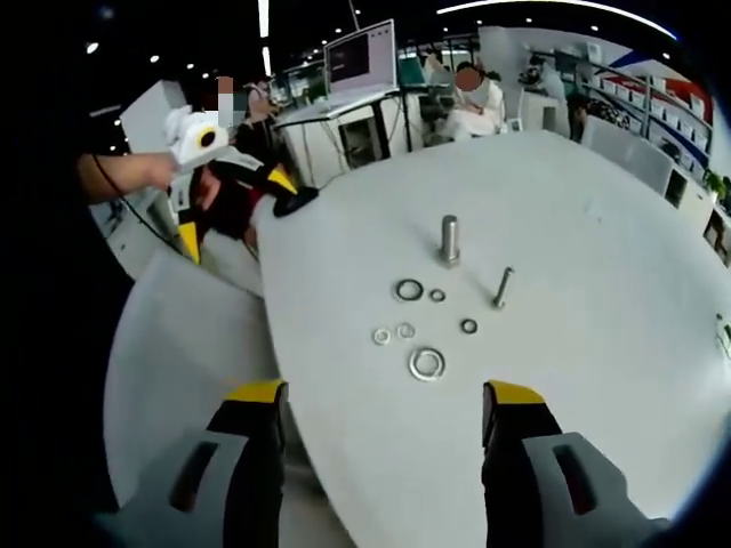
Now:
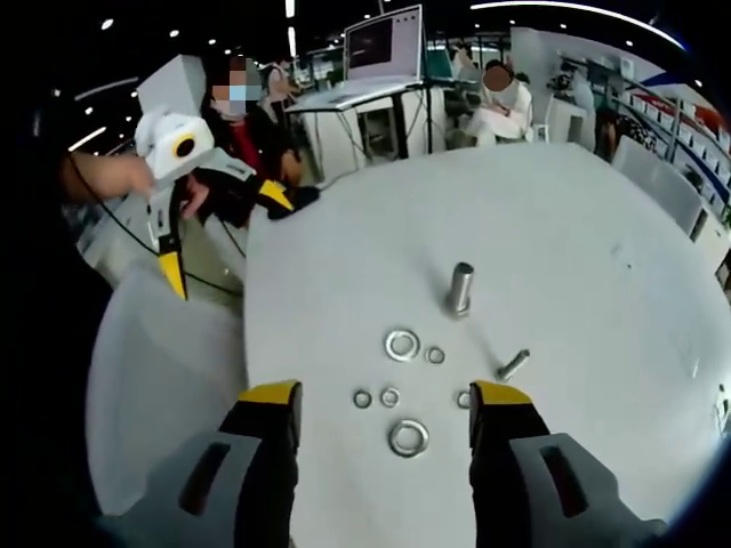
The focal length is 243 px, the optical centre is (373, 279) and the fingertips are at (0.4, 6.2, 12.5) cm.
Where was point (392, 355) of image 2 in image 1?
[400, 300]
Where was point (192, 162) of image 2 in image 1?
[210, 154]
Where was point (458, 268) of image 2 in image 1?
[445, 221]
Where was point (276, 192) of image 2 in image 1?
[284, 180]
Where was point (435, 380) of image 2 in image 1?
[441, 314]
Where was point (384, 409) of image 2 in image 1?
[401, 342]
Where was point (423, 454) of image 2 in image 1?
[441, 377]
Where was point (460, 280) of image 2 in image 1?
[448, 230]
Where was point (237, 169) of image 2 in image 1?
[247, 162]
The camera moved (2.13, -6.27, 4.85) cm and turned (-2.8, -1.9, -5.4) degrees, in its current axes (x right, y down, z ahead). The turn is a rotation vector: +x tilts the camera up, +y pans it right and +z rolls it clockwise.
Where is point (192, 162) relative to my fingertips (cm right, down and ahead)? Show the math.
Same point in image 1: (210, 154)
Lens distortion: too large to triangulate
Estimated depth ≈ 17.7 cm
Right of the camera ≈ -18.7 cm
Down from the camera ≈ -12.1 cm
Offset = (right, down, depth) - fingertips = (-18.7, -12.1, 17.7) - (0.4, 6.2, 12.5) = (-19.1, -18.3, 5.2) cm
Between the fingers? no
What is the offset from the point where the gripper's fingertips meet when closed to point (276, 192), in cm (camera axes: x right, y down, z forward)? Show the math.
Same point in image 1: (284, 180)
Lens distortion: too large to triangulate
Estimated depth ≈ 24.6 cm
Right of the camera ≈ -10.9 cm
Down from the camera ≈ -9.8 cm
Offset = (right, down, depth) - fingertips = (-10.9, -9.8, 24.6) - (0.4, 6.2, 12.5) = (-11.3, -16.0, 12.1) cm
Between the fingers? no
